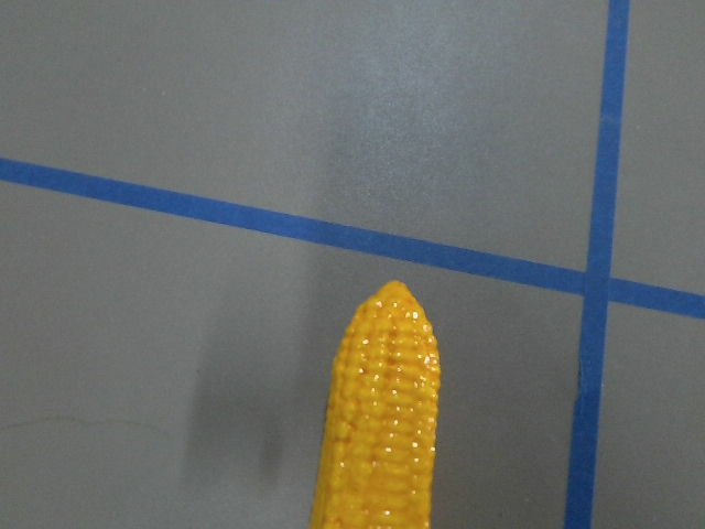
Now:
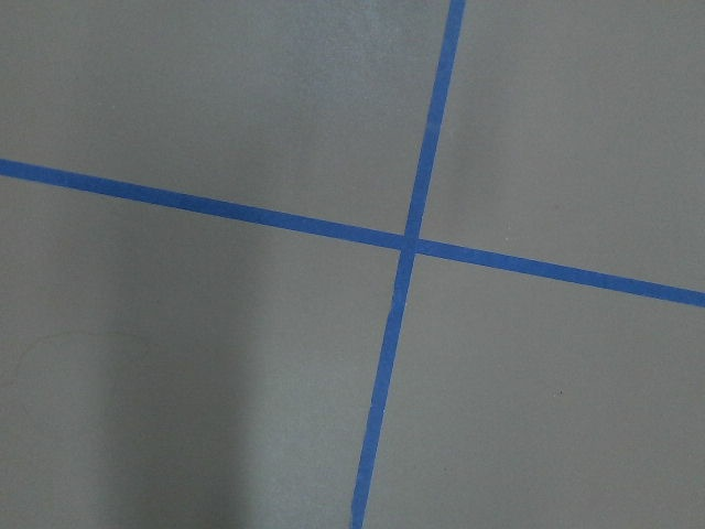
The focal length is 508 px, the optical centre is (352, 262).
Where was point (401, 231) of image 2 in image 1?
[583, 267]
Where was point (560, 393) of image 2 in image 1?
out of view
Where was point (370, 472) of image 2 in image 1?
out of view
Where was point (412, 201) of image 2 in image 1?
[594, 220]
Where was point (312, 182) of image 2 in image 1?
[440, 192]
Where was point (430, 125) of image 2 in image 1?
[608, 116]
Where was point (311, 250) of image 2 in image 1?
[441, 293]
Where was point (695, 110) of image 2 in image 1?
out of view
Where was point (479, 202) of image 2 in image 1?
[698, 224]
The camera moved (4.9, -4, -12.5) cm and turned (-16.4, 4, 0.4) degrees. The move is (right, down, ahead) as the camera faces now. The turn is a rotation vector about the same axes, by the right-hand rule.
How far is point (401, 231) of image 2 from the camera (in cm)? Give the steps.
In image 1: (583, 267)
Lens distortion: small
Corrected for the turn = (583, 267) rotated by (16.4, -4, -0.4) degrees = (549, 118)
Parallax in x = 549 - 401 = 148 px
Pixels from centre = 549 - 352 = 197 px
Depth = (focal length * move right - pixels from centre * move ahead) / parallax = (508 * 4.9 - 197 * (-12.5)) / 148 = (2489.2 - (-2462.5)) / 148 = 4951.7 / 148 = 33.5 cm
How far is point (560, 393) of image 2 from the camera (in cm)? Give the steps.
In image 1: out of view, so can't triangulate
Depth: about 35.3 cm
